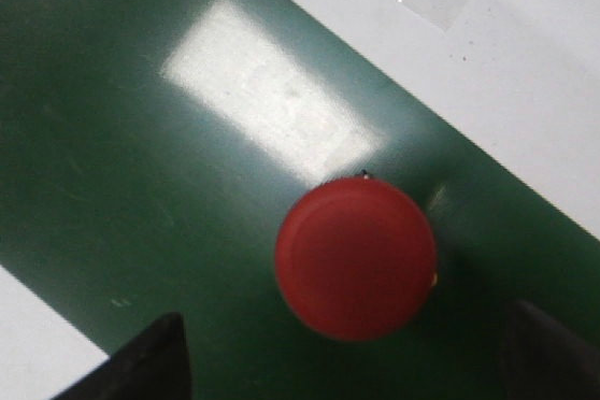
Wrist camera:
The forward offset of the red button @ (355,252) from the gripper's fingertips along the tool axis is 3 centimeters.
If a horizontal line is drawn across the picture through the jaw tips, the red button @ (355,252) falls above it.
